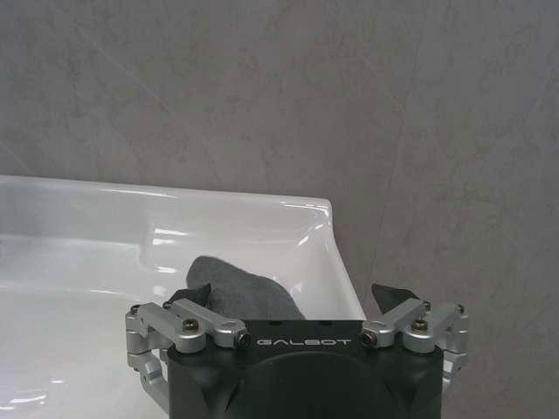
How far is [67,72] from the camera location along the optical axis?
368 mm

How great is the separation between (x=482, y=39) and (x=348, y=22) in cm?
15.3

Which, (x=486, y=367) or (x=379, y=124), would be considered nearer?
(x=379, y=124)

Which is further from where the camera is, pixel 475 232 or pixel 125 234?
pixel 475 232

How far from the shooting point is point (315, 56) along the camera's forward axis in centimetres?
37.5

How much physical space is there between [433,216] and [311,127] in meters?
0.205

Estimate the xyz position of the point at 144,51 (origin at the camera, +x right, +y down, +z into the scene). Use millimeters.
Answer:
(-141, -173, 364)

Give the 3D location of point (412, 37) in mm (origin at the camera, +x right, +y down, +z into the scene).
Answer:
(151, -193, 372)

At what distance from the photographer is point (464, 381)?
1.873 ft

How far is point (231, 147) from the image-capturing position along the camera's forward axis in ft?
1.336

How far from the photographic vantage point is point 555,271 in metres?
0.494

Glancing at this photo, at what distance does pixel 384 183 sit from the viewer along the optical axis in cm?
43.4

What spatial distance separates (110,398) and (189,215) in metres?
0.196

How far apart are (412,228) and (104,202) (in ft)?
1.286

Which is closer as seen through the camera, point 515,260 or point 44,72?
point 44,72

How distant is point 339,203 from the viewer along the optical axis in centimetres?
44.2

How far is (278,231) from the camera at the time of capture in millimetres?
405
